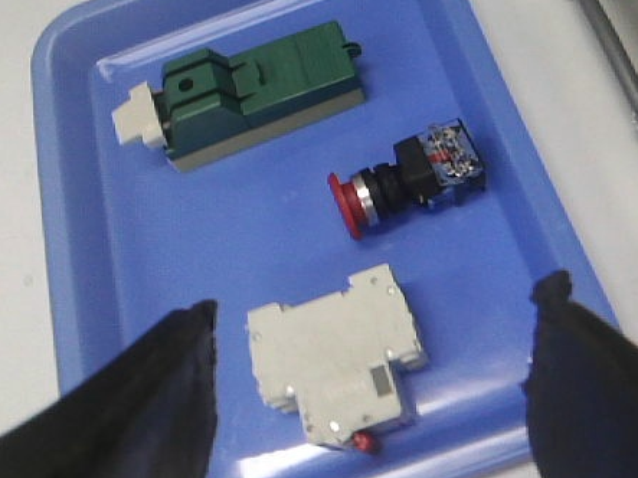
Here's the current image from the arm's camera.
The nearer to the camera, of the spot at pixel column 316, row 380 and the spot at pixel column 245, row 210, is the spot at pixel column 316, row 380.
The distance separating the spot at pixel column 316, row 380 and the spot at pixel column 185, row 62 is roughly 0.190 m.
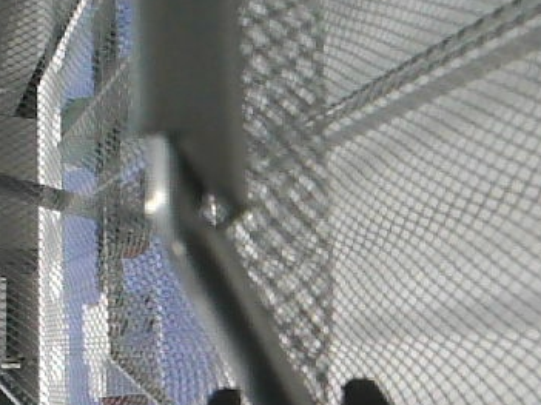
The nearer to the camera, of the spot at pixel column 295, row 100 and the spot at pixel column 332, row 88, is the spot at pixel column 295, row 100.
The distance separating the spot at pixel column 2, row 5 and the spot at pixel column 295, row 100 is roughly 0.250 m.
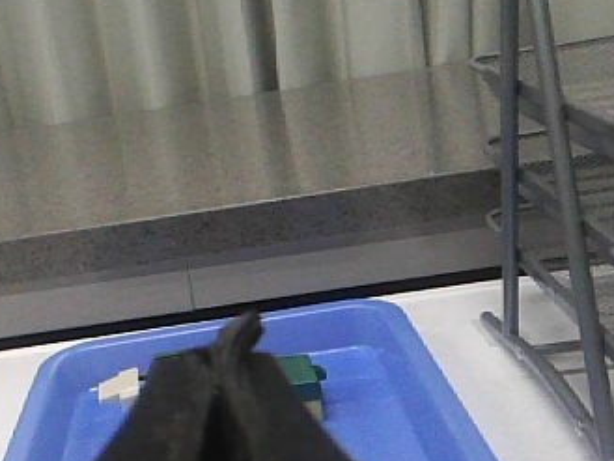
The nearer to the camera, of the spot at pixel column 195, row 335 and the spot at pixel column 221, row 279, is the spot at pixel column 195, row 335.
The distance separating the spot at pixel column 195, row 335 and the spot at pixel column 295, row 21 is roughly 0.753 m.
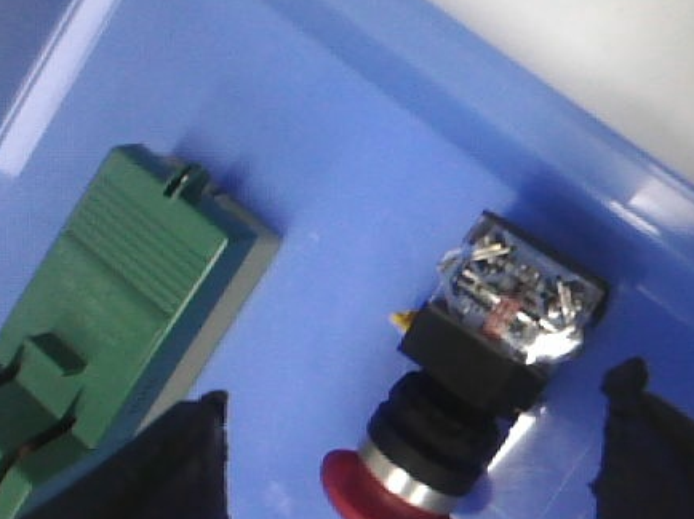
The nearer to the camera, of the spot at pixel column 354, row 168 and the spot at pixel column 475, row 90, is the spot at pixel column 475, row 90.
The distance separating the spot at pixel column 557, row 316 and the spot at pixel column 354, row 168 is roughly 0.076 m.
